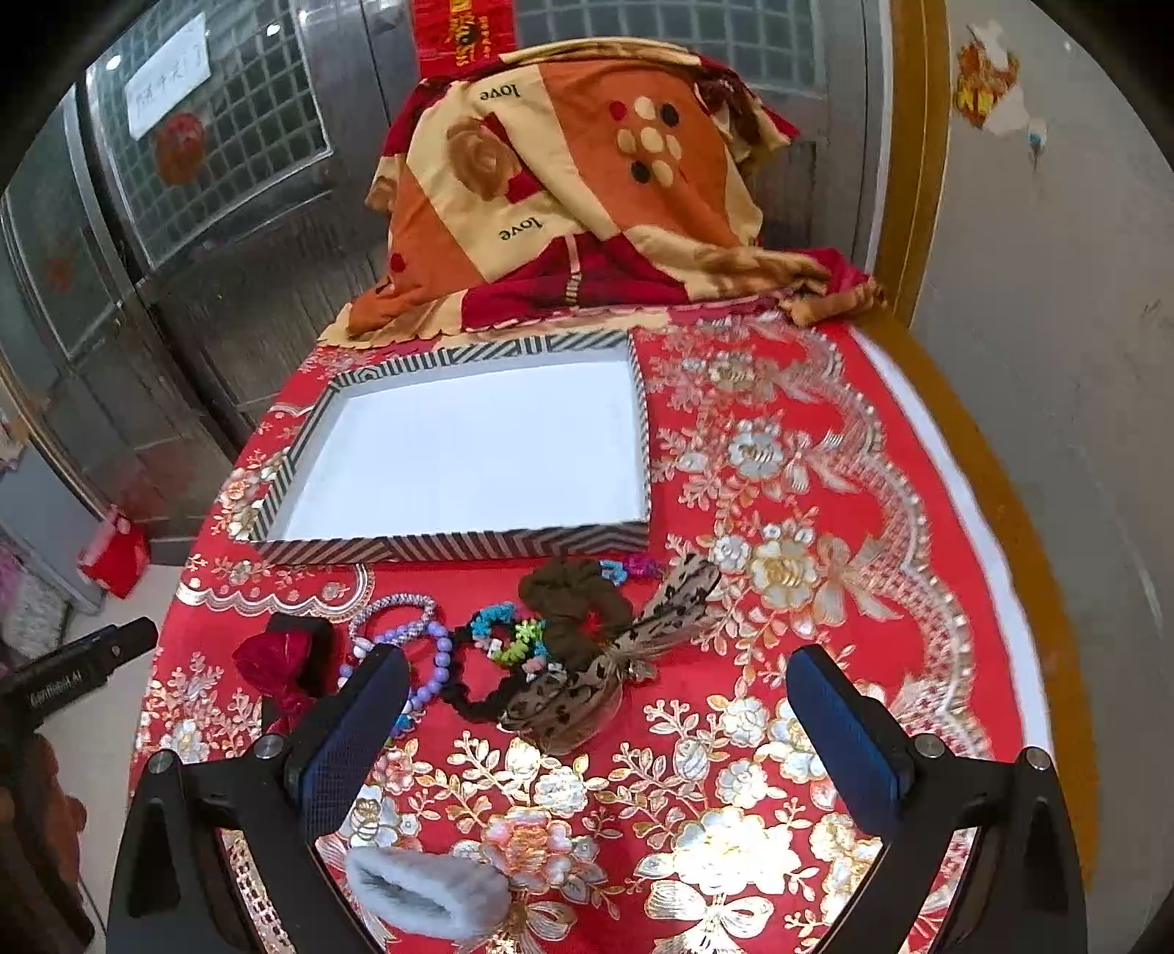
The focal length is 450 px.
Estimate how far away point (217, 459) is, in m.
1.04
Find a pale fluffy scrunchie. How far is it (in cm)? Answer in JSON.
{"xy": [434, 896], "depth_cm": 14.9}
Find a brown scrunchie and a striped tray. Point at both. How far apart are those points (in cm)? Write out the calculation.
Brown scrunchie: at (564, 591), depth ≈ 26.1 cm
Striped tray: at (593, 538), depth ≈ 28.5 cm
Offset across the image ≈ 3.4 cm
Depth offset = 28.5 - 26.1 = 2.4 cm
Total distance = √(offset across the image² + depth offset²) = √(3.4² + 2.4²) = 4.2 cm
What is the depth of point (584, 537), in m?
0.28
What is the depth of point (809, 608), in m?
0.26
